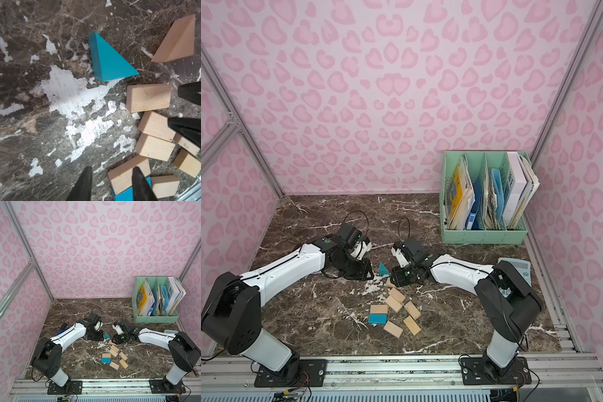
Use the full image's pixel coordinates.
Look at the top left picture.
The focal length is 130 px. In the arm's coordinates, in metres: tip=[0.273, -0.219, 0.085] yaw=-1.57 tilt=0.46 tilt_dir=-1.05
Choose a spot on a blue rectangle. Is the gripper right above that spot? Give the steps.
Blue rectangle: pixel (124, 198)
Spot straight below the gripper: (88, 129)
Offset right in the picture ~ 0.044 m
Offset up in the picture ~ -0.106 m
Picture right, in the arm's axes = (cos(yaw), sin(yaw)) = (cos(-1.57), sin(-1.57)) = (0.001, -1.000)
Picture up, in the arm's axes = (-sin(yaw), cos(yaw)) = (1.000, 0.001)
Move = offset right * picture right + offset up * picture up = 0.044 * (0.001, -1.000) + (-0.106) * (1.000, 0.001) = (-0.106, -0.044) m
Goal = tip + move = (0.273, -0.219) + (-0.106, -0.044) = (0.167, -0.263) m
Distance to move = sqrt((-0.106)**2 + (-0.044)**2) = 0.115 m
Lined up (within 0.02 m)? 0.115 >= 0.02, so no
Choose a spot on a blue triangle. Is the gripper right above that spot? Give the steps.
Blue triangle: pixel (109, 62)
Spot straight below the gripper: (88, 129)
Offset right in the picture ~ 0.016 m
Offset up in the picture ~ 0.072 m
Picture right, in the arm's axes = (cos(yaw), sin(yaw)) = (cos(-1.57), sin(-1.57)) = (0.001, -1.000)
Picture up, in the arm's axes = (-sin(yaw), cos(yaw)) = (1.000, 0.001)
Move = offset right * picture right + offset up * picture up = 0.016 * (0.001, -1.000) + 0.072 * (1.000, 0.001) = (0.072, -0.016) m
Goal = tip + move = (0.273, -0.219) + (0.072, -0.016) = (0.345, -0.235) m
Distance to move = sqrt(0.072**2 + (-0.016)**2) = 0.074 m
Lined up (within 0.02 m)? 0.074 >= 0.02, so no
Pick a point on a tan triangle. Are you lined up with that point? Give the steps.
Tan triangle: pixel (176, 41)
Spot straight below the gripper: (88, 129)
Offset right in the picture ~ 0.095 m
Offset up in the picture ~ 0.092 m
Picture right, in the arm's axes = (cos(yaw), sin(yaw)) = (cos(-1.57), sin(-1.57)) = (0.001, -1.000)
Picture up, in the arm's axes = (-sin(yaw), cos(yaw)) = (1.000, 0.001)
Move = offset right * picture right + offset up * picture up = 0.095 * (0.001, -1.000) + 0.092 * (1.000, 0.001) = (0.092, -0.095) m
Goal = tip + move = (0.273, -0.219) + (0.092, -0.095) = (0.365, -0.314) m
Distance to move = sqrt(0.092**2 + (-0.095)**2) = 0.132 m
Lined up (within 0.02 m)? 0.132 >= 0.02, so no
